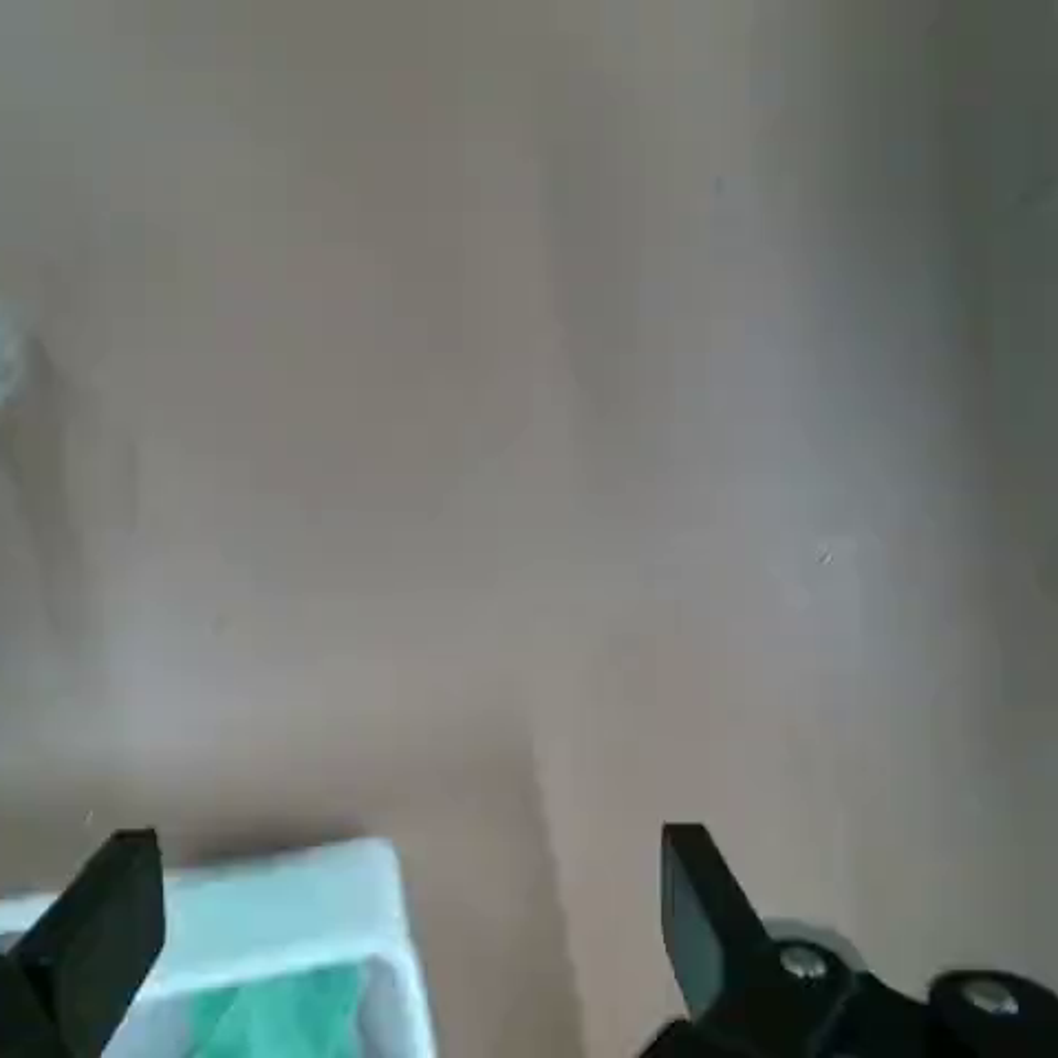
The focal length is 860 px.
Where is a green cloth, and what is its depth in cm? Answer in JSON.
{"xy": [298, 1015], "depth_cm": 35.6}
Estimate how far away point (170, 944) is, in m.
0.308
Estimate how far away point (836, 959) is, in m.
0.096
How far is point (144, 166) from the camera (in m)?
0.332
